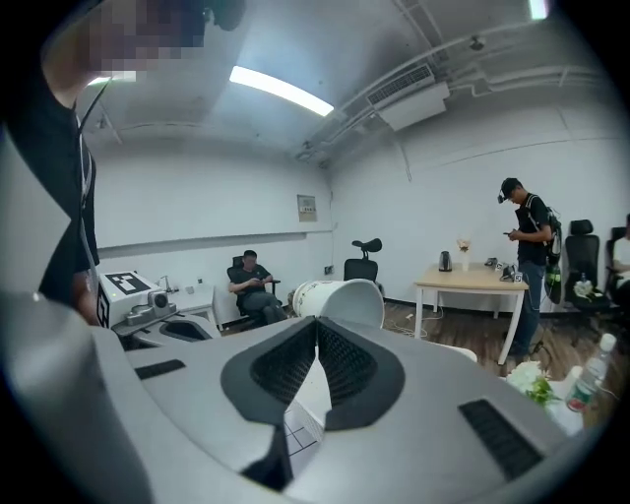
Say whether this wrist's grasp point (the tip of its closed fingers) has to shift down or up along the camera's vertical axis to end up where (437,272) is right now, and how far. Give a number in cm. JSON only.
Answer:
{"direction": "down", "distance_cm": 21.5}

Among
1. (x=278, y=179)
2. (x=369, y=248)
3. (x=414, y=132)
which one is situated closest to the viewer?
(x=369, y=248)

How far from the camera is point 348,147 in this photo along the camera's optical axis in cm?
278.0

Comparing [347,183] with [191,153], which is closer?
[191,153]

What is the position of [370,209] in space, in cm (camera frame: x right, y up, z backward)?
(100.2, 75.3, -269.0)

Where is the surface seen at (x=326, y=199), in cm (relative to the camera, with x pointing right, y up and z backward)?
(20.5, 119.0, -347.0)

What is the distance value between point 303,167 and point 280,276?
2.420m

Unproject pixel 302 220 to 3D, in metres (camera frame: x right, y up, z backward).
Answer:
(-0.317, 0.586, -3.086)

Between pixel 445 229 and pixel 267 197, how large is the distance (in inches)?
117.70

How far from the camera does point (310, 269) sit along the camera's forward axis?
126.83 inches

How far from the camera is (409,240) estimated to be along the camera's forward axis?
217.0 cm

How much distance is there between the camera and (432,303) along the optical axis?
1.937 meters

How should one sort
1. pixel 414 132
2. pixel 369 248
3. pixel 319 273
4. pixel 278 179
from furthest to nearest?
1. pixel 319 273
2. pixel 278 179
3. pixel 414 132
4. pixel 369 248

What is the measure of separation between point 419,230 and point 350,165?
1.926m

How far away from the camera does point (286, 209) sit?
2.877 m

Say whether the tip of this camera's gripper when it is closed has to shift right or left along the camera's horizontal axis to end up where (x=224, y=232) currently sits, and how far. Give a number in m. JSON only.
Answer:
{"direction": "left", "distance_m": 1.511}

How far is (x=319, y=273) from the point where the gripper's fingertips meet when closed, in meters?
3.282

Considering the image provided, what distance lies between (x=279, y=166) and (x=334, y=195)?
140.2 cm

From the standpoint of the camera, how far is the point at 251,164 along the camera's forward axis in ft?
8.027

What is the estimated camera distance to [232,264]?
84.47 inches

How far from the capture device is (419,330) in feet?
4.167

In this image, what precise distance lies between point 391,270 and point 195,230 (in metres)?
3.325

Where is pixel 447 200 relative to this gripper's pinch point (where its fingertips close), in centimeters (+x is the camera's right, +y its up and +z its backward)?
(182.2, 73.3, -153.8)

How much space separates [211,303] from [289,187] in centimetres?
251.5

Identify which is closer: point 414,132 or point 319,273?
point 414,132

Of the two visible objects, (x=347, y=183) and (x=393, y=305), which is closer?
(x=393, y=305)

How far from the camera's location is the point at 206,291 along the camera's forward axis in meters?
1.659
